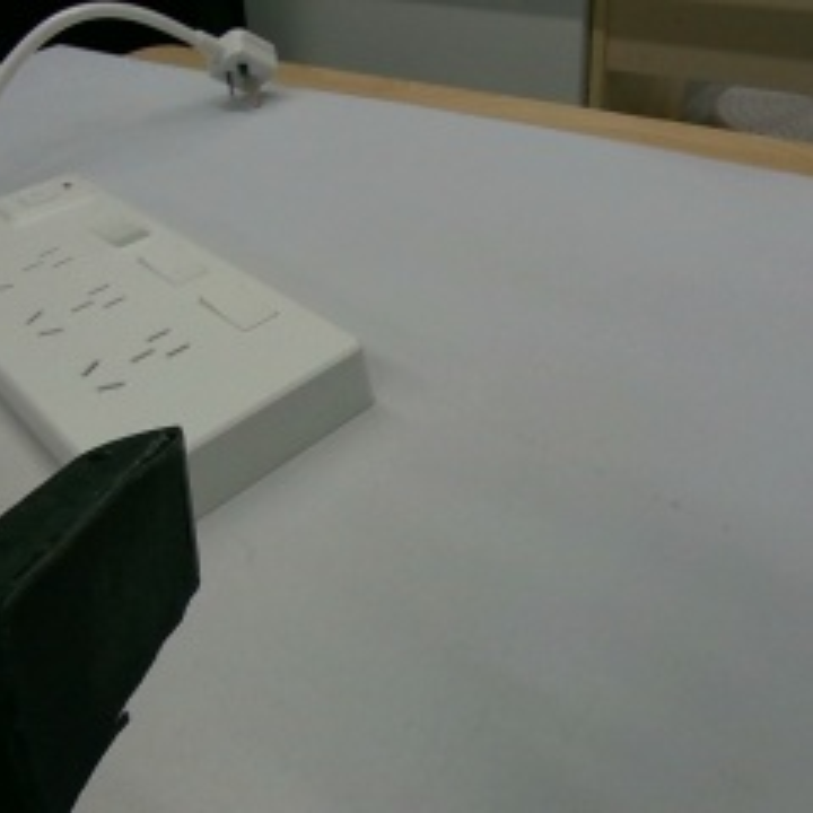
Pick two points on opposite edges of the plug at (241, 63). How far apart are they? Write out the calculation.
True size ≈ 3.8 cm
Endpoints: (212, 48), (269, 77)
Size in pixels = √((269 − 212)² + (77 − 48)²) = 64 px
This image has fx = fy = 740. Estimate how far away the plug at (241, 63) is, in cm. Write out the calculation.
Distance = focal length × true size ÷ size in pixels = 740 × 3.8 ÷ 64 = 43.9 cm
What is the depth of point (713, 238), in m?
0.32
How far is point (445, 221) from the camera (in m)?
0.34
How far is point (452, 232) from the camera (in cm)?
33.4
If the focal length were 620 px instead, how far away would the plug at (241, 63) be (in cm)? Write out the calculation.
Distance = focal length × true size ÷ size in pixels = 620 × 3.8 ÷ 64 = 36.8 cm
